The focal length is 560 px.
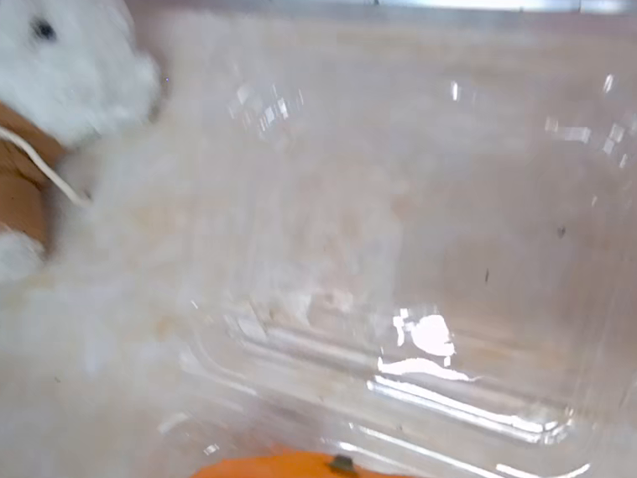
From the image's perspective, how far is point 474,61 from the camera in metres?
0.38

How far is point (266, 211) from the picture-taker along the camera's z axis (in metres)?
0.36

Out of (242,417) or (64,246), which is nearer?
(242,417)

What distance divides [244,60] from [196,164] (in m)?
0.08

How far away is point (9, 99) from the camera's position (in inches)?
14.52

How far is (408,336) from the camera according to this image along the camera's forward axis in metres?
0.31

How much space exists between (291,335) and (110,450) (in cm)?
12.3

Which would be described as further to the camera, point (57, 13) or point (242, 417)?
point (57, 13)

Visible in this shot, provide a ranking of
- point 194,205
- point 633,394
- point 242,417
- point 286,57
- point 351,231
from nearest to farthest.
point 633,394 < point 242,417 < point 351,231 < point 194,205 < point 286,57

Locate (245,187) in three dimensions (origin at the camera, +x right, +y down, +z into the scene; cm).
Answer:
(-4.8, -2.8, 37.6)

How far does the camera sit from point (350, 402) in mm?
299

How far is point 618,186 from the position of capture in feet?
1.06

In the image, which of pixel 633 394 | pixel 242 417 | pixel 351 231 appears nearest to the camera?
pixel 633 394

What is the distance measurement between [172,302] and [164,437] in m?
0.08

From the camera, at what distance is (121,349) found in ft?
1.12

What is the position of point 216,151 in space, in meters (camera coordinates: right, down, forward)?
(-0.069, -0.052, 0.394)

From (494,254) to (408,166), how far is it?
0.248 feet

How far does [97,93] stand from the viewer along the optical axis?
0.39 metres

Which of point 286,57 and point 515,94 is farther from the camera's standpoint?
point 286,57

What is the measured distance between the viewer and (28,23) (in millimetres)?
366

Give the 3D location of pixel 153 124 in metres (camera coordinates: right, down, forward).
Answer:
(-0.118, -0.072, 0.415)

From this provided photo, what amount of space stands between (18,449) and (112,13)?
27.2 cm

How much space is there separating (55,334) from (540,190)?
1.009ft
